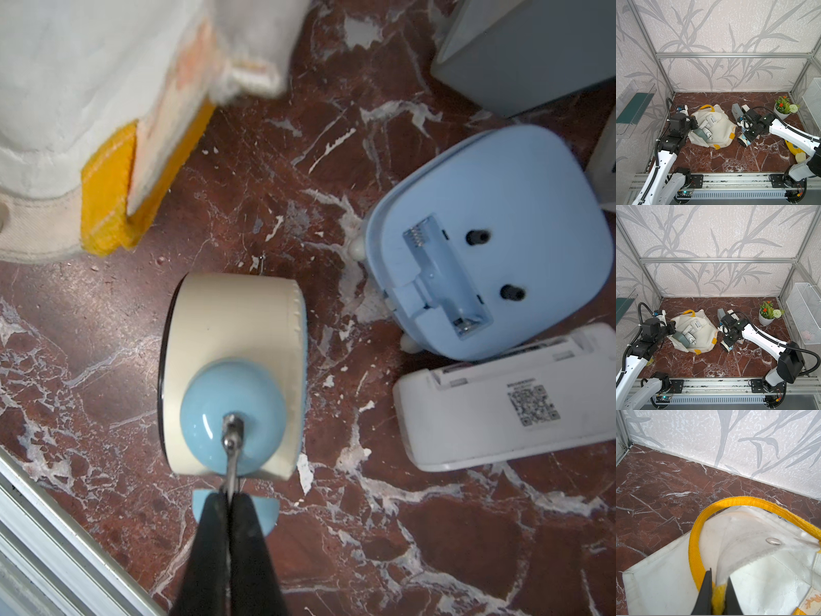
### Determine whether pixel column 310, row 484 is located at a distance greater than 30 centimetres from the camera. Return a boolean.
False

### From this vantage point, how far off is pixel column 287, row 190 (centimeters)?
20.4

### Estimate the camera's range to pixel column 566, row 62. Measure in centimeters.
15.1

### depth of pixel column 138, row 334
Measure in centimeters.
20.5

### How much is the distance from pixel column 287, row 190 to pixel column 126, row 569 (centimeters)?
27.5

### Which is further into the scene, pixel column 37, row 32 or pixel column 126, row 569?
pixel column 126, row 569

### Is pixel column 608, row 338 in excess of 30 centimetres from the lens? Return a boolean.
False

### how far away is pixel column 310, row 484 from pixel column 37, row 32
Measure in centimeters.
29.3

